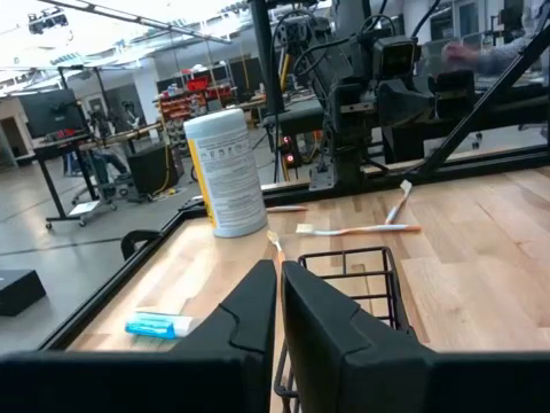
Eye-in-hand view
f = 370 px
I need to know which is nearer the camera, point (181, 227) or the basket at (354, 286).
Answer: basket at (354, 286)
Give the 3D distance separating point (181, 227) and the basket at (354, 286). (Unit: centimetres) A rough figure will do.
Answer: 41
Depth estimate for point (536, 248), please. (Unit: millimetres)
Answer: 437
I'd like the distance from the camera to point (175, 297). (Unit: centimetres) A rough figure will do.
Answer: 49
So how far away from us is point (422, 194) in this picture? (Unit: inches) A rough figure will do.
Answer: 25
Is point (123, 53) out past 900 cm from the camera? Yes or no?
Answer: No.
